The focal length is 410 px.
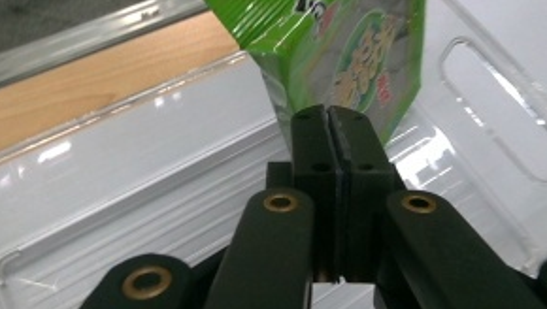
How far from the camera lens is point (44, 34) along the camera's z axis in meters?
1.108

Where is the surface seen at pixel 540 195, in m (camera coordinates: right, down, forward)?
(0.165, 0.025, 0.242)

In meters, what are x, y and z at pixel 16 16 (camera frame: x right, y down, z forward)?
(-0.689, -0.373, 1.131)

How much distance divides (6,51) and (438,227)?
126.1 cm

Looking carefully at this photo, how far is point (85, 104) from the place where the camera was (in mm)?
279

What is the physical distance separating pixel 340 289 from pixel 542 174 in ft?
0.494

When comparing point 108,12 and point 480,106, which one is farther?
point 108,12

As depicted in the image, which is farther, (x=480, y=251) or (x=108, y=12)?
(x=108, y=12)

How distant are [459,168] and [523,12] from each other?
0.515 ft

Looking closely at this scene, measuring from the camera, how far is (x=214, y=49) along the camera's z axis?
305 millimetres

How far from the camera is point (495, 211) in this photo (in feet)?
0.772

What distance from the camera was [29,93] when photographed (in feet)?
0.925

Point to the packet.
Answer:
(342, 10)

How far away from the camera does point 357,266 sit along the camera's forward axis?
0.087m

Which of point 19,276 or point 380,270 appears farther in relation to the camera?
point 19,276

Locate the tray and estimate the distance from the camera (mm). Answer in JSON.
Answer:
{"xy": [502, 102], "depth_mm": 269}

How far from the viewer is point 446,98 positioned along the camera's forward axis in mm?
268

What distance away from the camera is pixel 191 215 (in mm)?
228

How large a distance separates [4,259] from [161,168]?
8.9 centimetres
